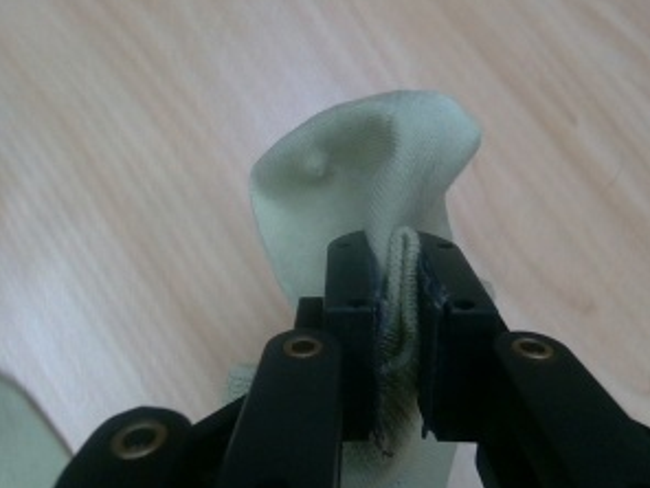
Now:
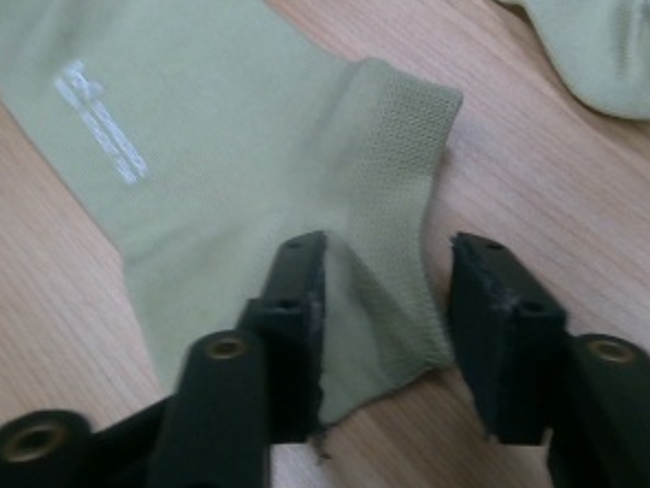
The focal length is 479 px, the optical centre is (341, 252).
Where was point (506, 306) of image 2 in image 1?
on the gripper
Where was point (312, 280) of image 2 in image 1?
on the gripper
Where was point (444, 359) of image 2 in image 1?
moved
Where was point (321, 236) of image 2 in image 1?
moved
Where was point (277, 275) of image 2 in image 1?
on the gripper
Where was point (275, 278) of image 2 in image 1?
on the gripper
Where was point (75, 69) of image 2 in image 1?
out of view
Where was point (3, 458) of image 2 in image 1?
on the gripper
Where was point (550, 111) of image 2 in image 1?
out of view
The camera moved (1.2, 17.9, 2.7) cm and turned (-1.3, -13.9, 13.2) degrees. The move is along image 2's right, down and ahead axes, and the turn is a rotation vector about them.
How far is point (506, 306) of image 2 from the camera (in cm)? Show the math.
Match in image 1: it moves with the camera, so can't triangulate
Depth by eye: about 7.2 cm
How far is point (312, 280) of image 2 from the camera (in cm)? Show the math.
Match in image 1: it moves with the camera, so can't triangulate
Depth by eye: about 8.1 cm
